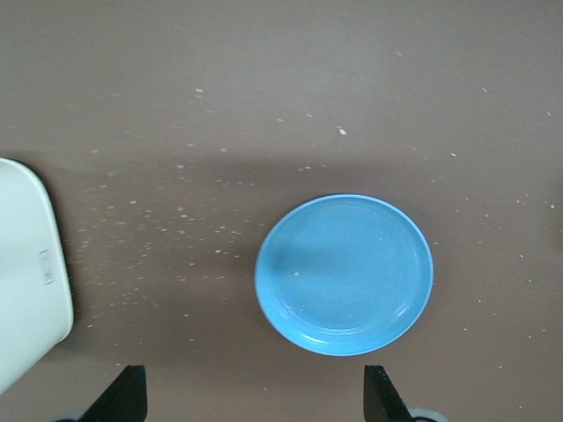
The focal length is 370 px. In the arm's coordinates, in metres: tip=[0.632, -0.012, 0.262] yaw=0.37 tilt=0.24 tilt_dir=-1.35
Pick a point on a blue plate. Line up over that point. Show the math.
Blue plate: pixel (345, 267)
Going straight down, the gripper lands at: (279, 210)
Gap right in the picture ~ 0.076 m
Gap up in the picture ~ -0.066 m
Picture right, in the arm's axes = (cos(yaw), sin(yaw)) = (cos(0.37), sin(0.37)) = (0.932, 0.362)
Picture up, in the arm's axes = (-sin(yaw), cos(yaw)) = (-0.362, 0.932)
Move = gap right * picture right + gap up * picture up = 0.076 * (0.932, 0.362) + (-0.066) * (-0.362, 0.932) = (0.095, -0.034) m
Target = tip + move = (0.632, -0.012) + (0.095, -0.034) = (0.727, -0.046) m
Length of the move = sqrt(0.095**2 + (-0.034)**2) = 0.101 m
Lined up already (within 0.02 m)? 0.101 >= 0.02, so no
